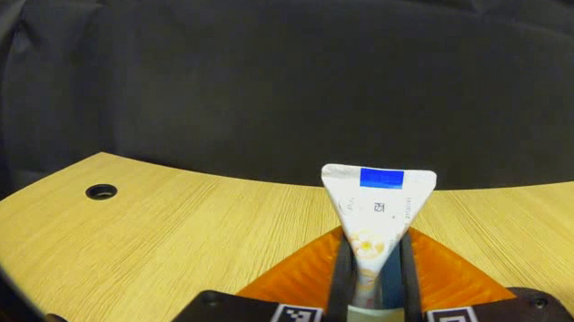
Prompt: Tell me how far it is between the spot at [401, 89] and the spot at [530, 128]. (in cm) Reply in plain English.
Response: Somewhere around 26.5 cm.

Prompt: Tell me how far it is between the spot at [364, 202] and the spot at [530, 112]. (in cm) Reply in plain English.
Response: Somewhere around 44.9 cm.

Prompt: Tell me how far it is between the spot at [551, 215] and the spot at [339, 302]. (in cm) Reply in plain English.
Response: Somewhere around 46.9 cm.

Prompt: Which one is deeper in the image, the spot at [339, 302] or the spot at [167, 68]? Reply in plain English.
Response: The spot at [167, 68] is the more distant one.

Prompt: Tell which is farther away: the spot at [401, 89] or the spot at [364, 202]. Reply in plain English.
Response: The spot at [401, 89] is the more distant one.

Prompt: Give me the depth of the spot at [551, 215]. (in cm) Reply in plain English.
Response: Approximately 32.4 cm.

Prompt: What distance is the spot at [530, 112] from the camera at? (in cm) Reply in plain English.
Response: Maybe 36.5 cm.

